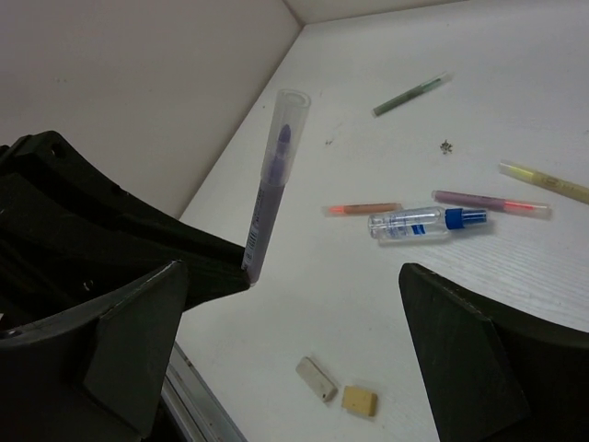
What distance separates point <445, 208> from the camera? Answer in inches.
I'd say 16.4 inches.

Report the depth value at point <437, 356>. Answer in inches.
Around 4.3 inches.

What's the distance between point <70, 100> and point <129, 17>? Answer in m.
Around 0.174 metres, point to point.

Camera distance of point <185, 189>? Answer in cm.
It's 77.5 centimetres away.

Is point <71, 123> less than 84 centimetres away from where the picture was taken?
Yes.

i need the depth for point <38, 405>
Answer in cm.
The camera is 6.5 centimetres from point <38, 405>.

